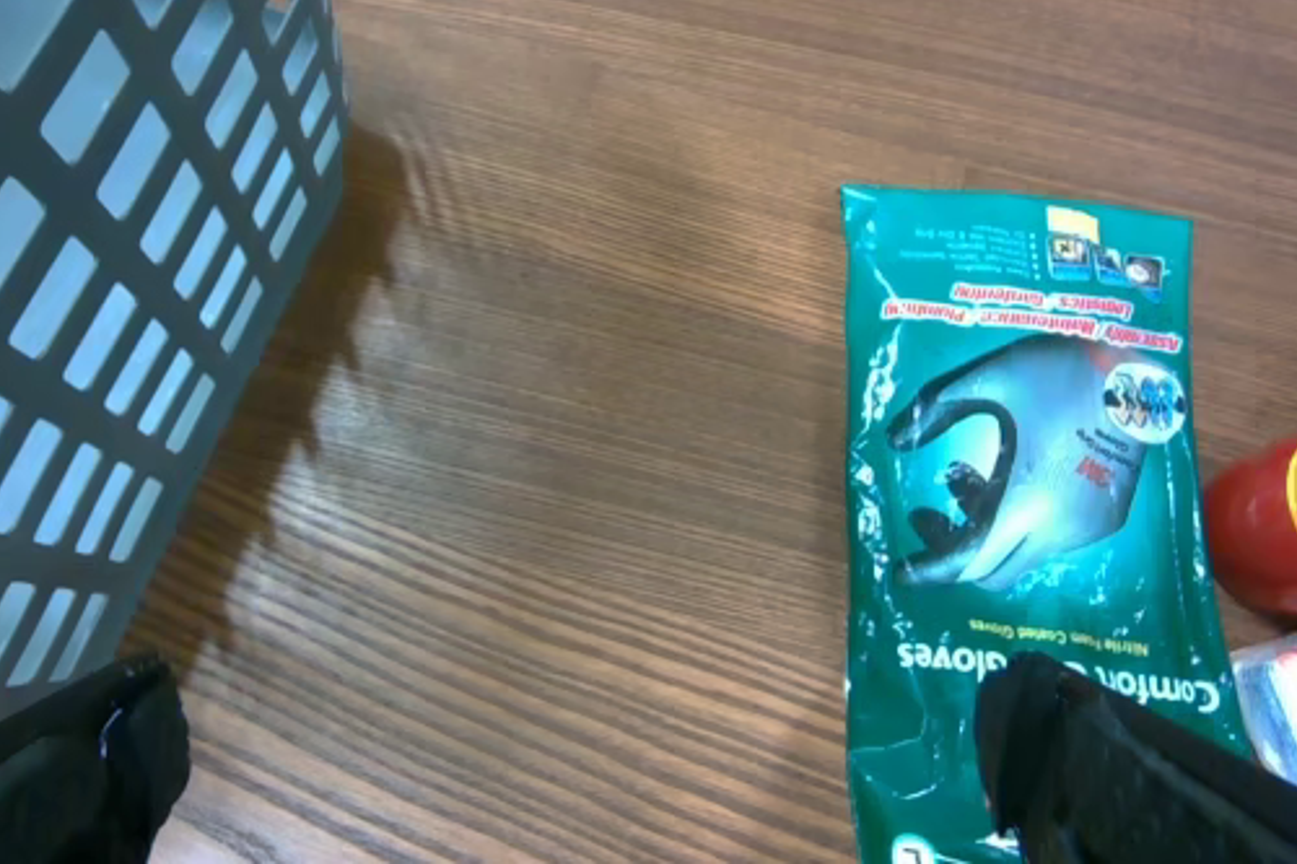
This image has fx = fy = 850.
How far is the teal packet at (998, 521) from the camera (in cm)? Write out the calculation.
Actual size ≈ 12.4 cm
Edge pixels: (852, 526), (1199, 515)
Size in the image = √((1199 - 852)² + (526 - 515)²) = 347 px
Depth = focal length × actual size / size in the image = 850 × 12.4 / 347 = 30.4 cm
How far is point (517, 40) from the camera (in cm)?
38.1
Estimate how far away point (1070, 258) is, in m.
0.326
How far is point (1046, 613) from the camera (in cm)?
28.5
